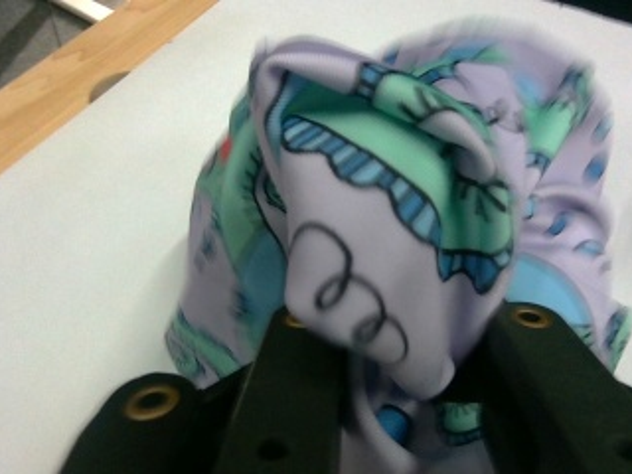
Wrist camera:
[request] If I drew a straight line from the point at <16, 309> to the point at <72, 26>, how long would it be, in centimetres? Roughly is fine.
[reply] approx. 151 cm
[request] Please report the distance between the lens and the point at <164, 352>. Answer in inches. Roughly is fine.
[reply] approx. 9 in
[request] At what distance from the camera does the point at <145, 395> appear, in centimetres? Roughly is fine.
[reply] approx. 7 cm
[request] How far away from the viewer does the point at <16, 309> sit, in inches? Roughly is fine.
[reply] approx. 9 in
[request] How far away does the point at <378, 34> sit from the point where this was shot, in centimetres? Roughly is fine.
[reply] approx. 33 cm
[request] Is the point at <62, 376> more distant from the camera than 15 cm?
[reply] yes
